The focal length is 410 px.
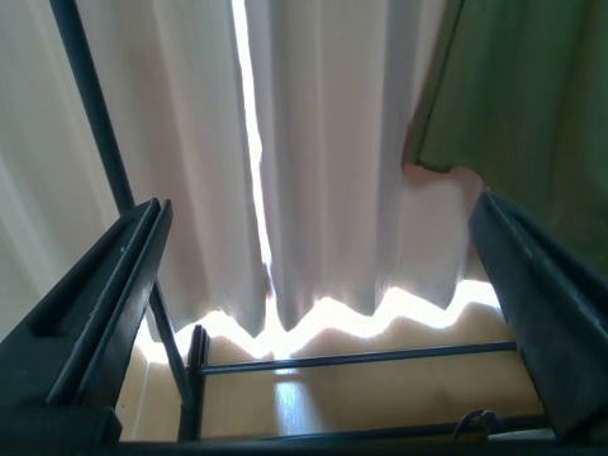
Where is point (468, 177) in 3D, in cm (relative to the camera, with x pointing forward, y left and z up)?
(74.3, -29.2, 8.9)

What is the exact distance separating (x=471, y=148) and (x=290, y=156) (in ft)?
0.930

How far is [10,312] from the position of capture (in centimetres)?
86.2

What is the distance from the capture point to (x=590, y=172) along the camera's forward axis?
1.567 ft

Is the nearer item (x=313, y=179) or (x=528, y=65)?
(x=528, y=65)

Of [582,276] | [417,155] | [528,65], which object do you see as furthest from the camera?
[417,155]

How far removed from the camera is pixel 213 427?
0.789 metres

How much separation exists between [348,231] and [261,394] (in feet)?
1.249

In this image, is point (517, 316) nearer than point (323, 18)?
Yes

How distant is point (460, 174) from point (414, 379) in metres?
0.427

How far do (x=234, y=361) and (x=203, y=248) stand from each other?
0.266m

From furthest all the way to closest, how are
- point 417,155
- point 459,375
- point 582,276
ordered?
1. point 459,375
2. point 417,155
3. point 582,276

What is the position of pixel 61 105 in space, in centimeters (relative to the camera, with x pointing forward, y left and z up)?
(58.7, 35.9, 18.1)

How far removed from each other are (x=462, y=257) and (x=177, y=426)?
0.671m

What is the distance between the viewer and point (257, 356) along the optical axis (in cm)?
90.6

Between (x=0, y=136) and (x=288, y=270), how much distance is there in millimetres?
533

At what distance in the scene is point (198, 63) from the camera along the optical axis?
587 millimetres

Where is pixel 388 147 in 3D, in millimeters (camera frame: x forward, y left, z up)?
(684, -137, 132)

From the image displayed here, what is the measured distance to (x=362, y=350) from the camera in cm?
90.5

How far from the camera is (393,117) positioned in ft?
2.145

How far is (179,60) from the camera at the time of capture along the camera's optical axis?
59.4 cm

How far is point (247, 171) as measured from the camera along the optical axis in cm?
68.0
